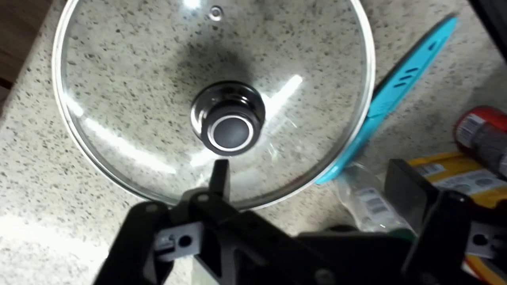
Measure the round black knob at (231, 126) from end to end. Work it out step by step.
Actual span ≈ 4.3 cm
Endpoints: (215, 152), (246, 105)
Apparent span = √((246 - 215)² + (152 - 105)²) = 56 px
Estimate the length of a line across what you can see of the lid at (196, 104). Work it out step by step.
Actual span ≈ 27.2 cm
Endpoints: (59, 104), (368, 104)
Apparent span = 368 - 59 = 309 px
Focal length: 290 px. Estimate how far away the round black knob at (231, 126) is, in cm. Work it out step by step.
Depth = focal length · actual span / apparent span = 290 · 4.3 / 56 = 22.3 cm
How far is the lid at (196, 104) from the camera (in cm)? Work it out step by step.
Depth = focal length · actual span / apparent span = 290 · 27.2 / 309 = 25.5 cm
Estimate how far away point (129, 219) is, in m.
0.10
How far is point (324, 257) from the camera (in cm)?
7.7
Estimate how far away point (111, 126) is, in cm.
25.9
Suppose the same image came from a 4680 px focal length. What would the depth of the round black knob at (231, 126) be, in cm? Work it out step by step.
Depth = focal length · actual span / apparent span = 4680 · 4.3 / 56 = 359.4 cm
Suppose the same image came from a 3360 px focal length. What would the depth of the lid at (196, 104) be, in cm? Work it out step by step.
Depth = focal length · actual span / apparent span = 3360 · 27.2 / 309 = 295.8 cm
